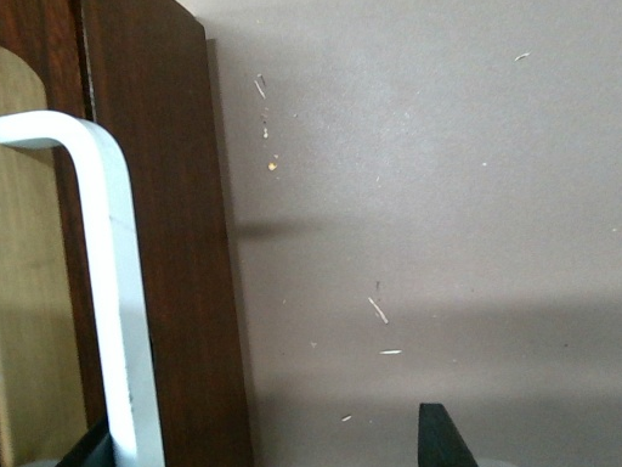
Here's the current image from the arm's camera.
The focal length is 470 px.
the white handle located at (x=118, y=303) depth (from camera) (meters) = 0.127
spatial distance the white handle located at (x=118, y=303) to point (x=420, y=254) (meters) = 0.164
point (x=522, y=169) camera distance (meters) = 0.232
